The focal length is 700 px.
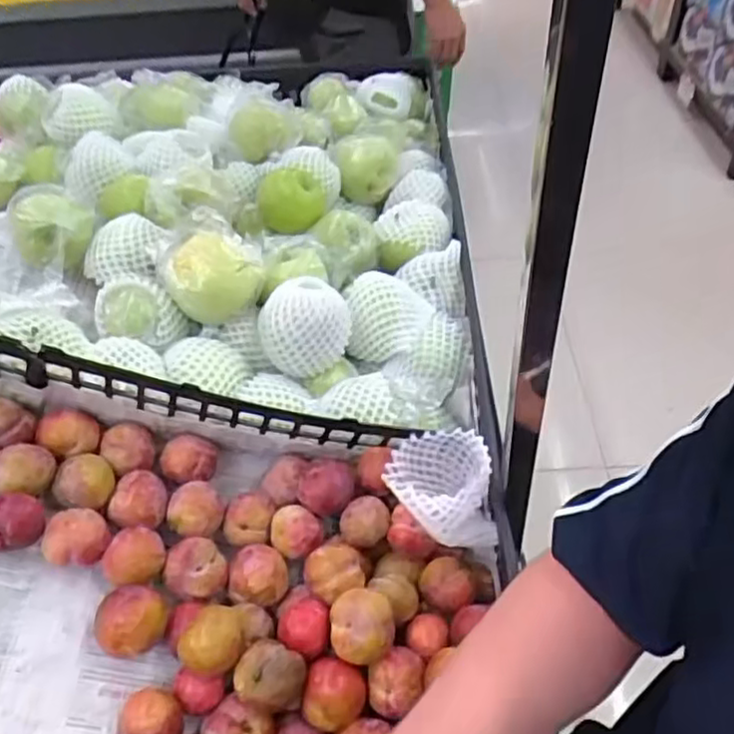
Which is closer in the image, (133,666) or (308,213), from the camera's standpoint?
(133,666)

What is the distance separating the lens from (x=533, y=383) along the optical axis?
0.503 metres

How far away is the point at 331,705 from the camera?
0.466 meters

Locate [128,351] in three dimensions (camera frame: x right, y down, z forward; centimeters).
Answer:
(-20.5, -1.3, 59.9)

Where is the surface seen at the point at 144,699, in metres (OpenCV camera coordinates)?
(-0.147, 0.219, 0.459)

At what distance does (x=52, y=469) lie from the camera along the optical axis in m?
0.526

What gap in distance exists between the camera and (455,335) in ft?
2.283

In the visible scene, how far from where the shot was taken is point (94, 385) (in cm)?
54.5

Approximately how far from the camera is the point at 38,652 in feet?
1.580

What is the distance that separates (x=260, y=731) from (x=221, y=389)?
27.8 centimetres

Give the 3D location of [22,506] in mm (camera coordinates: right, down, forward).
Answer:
(-246, 99, 498)

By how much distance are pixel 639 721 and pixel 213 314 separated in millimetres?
470

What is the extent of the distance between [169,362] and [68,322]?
90mm

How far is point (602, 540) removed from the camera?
39.5 centimetres

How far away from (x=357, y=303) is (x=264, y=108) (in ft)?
1.031

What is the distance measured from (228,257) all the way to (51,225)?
0.591 ft

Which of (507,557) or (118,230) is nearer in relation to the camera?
(507,557)

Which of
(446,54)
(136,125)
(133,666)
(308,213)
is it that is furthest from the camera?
(446,54)

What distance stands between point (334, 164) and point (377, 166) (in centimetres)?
5.4

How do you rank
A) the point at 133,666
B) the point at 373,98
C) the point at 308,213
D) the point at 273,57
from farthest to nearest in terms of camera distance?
the point at 273,57
the point at 373,98
the point at 308,213
the point at 133,666

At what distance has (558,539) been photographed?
427mm

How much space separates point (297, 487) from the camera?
22.42 inches
